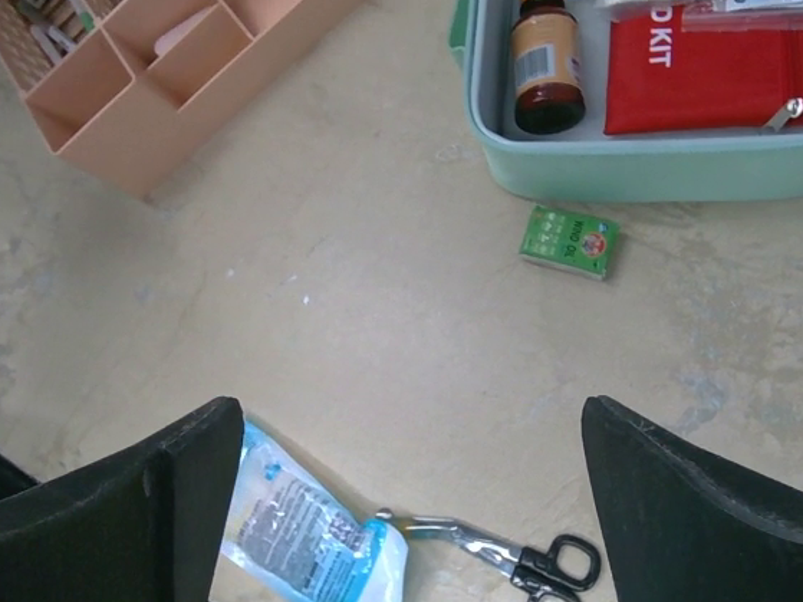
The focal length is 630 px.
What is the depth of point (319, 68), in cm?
49.6
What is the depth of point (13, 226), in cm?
56.5
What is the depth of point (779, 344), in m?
0.372
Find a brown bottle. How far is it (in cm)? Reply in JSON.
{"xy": [546, 76], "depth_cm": 38.4}
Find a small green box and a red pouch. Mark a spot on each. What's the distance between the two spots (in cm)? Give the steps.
Small green box: at (571, 240), depth ≈ 39.8 cm
Red pouch: at (717, 76), depth ≈ 37.5 cm
Gap across the image ≈ 12.8 cm
Depth gap = 39.8 − 37.5 = 2.3 cm
Total distance = √(gap across the image² + depth gap²) = √(12.8² + 2.3²) = 13.0 cm
